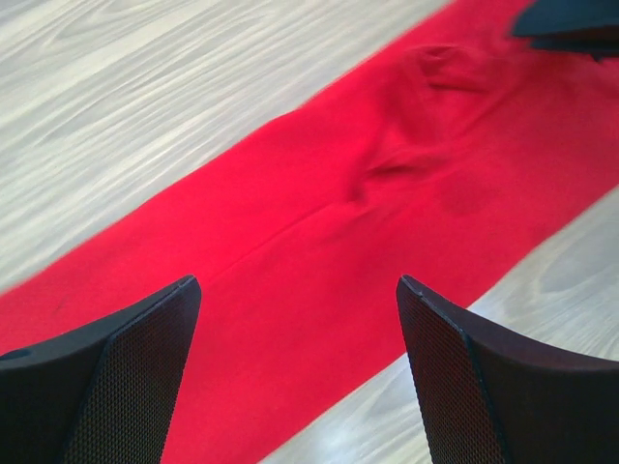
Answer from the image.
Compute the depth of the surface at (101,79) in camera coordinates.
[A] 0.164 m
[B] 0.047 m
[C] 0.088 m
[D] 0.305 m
[D] 0.305 m
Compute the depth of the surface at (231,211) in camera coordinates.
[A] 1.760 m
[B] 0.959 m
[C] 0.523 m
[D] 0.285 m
[D] 0.285 m
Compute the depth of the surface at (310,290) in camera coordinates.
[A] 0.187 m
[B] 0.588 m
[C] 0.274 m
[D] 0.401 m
[C] 0.274 m
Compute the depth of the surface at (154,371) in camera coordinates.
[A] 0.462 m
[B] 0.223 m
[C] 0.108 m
[C] 0.108 m
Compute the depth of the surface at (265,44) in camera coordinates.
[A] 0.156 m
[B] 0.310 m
[B] 0.310 m
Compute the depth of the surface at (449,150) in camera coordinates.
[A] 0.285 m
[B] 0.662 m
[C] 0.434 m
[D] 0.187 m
[A] 0.285 m
